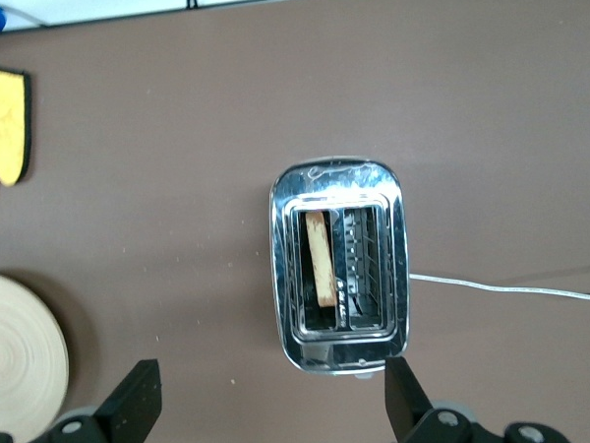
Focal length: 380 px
(1) Estimate how far the surface at (54, 179) lies from the toaster near (339, 269) in the physical scene. In centimeters, please.
Solution: 49.8 cm
(2) Estimate how far the bread near (322, 257) lies from the surface at (404, 309) in the physical scene. In centimeters, please.
Solution: 11.2 cm
(3) Estimate how far the surface at (346, 384) lies from the surface at (562, 338) in the physical scene. In centimeters, please.
Solution: 35.1 cm
(4) Estimate how far the surface at (88, 226) lies from the surface at (482, 240) in the physical scene. In centimeters, please.
Solution: 63.4 cm
(5) Is the surface at (482, 240) nearer the camera than the surface at (404, 309), or is it the reverse?
Solution: the surface at (404, 309)
(6) Need depth of the toaster near (339, 269) from the camera. In centimeters, please.
Solution: 43.2 cm
(7) How do the surface at (54, 179) and the bread near (322, 257) compare, which is closer to the camera?
Solution: the bread near (322, 257)
(8) Guess how far the surface at (88, 226) is from the lens. In centimeters, please.
Solution: 62.3 cm
